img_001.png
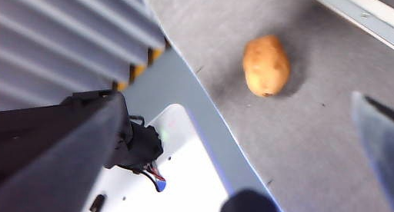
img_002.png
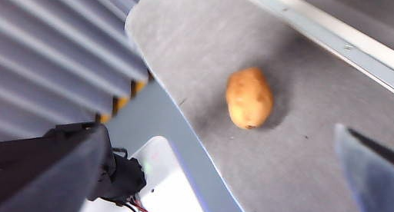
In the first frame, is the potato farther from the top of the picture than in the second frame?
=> No.
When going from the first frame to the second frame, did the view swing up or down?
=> Up.
